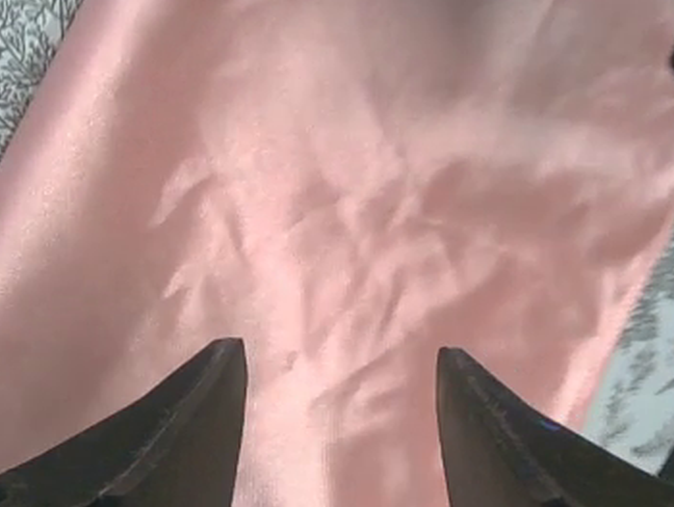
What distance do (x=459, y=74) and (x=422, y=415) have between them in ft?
0.38

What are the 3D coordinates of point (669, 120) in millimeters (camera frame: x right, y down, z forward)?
(136, -54, 309)

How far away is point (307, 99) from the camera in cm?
21.9

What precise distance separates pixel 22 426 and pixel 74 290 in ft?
0.12

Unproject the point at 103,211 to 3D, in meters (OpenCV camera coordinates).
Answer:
(-0.060, -0.011, 0.195)

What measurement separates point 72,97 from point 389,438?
0.15 meters

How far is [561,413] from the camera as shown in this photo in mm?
301

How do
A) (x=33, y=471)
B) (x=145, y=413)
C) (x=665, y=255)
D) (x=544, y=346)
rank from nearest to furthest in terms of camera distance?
(x=33, y=471)
(x=145, y=413)
(x=544, y=346)
(x=665, y=255)

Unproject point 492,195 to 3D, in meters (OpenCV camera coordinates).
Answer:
(0.054, -0.020, 0.262)

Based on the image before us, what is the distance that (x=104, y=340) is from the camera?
20.1cm

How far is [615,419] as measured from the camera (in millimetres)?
328

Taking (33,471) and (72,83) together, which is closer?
(33,471)

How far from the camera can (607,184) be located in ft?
0.96

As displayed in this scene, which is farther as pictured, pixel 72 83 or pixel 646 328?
pixel 646 328

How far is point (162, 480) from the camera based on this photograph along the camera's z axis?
84mm

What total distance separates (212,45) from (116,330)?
0.263ft

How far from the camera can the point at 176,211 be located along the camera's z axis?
0.20 meters

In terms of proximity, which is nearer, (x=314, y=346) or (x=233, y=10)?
(x=233, y=10)

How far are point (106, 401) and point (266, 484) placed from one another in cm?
6.1

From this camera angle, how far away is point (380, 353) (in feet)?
0.82

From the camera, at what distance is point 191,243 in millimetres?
208

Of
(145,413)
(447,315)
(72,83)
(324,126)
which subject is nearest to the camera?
(145,413)

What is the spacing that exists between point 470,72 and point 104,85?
11.8 cm
